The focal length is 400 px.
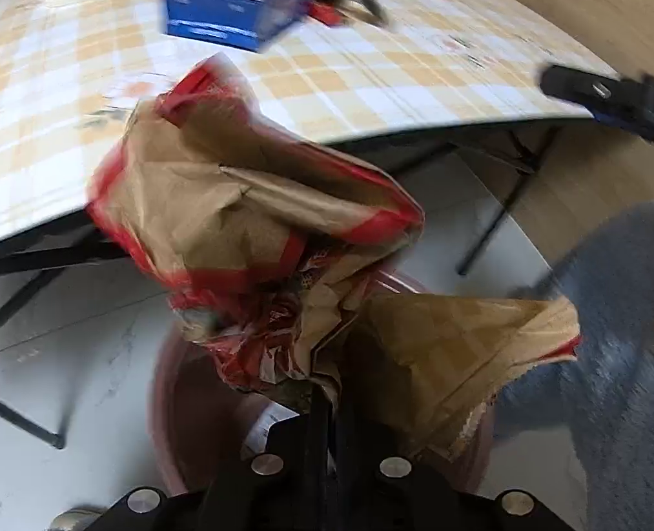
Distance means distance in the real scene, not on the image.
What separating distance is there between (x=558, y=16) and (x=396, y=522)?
3.020 feet

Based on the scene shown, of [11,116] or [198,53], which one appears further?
[198,53]

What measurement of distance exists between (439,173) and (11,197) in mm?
957

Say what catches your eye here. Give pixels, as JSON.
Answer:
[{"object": "crumpled brown-and-red paper bag", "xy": [260, 244]}]

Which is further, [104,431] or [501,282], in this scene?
[501,282]

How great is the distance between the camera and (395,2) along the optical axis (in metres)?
0.36

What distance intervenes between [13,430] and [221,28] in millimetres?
652

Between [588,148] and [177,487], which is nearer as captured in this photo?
[177,487]

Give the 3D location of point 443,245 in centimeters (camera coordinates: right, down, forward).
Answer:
(25.0, -4.4, 83.2)

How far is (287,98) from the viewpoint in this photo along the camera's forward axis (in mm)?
205

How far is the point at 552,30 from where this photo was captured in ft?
1.73

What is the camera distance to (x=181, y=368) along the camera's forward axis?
27.8 cm

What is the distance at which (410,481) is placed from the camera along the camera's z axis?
6.9 centimetres

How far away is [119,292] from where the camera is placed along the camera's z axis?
2.101ft

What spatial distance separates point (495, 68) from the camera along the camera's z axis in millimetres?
304

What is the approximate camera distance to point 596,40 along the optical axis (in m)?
0.56

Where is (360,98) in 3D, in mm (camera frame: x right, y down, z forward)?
(19, -98, 218)
